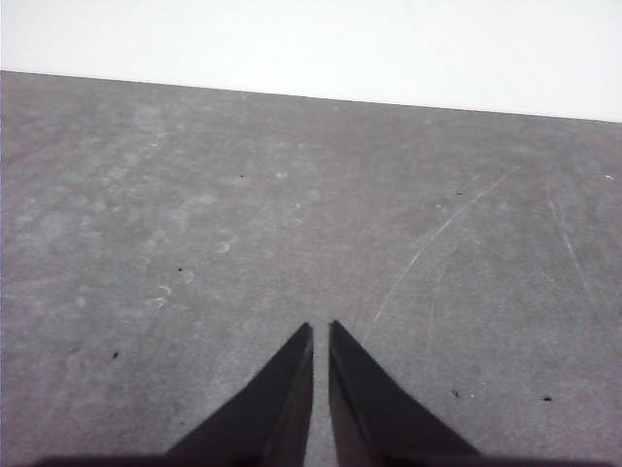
is the camera less than 43 inches away from pixel (x=166, y=111)

yep

is the camera less than 50 inches away from pixel (x=44, y=67)

yep

is the camera less than 10 inches away from pixel (x=446, y=254)

nope

is the camera less than 7 inches away from pixel (x=217, y=210)

nope

is the camera less than 15 inches away from pixel (x=213, y=29)

nope

is the camera less than 30 inches away from pixel (x=125, y=151)

yep

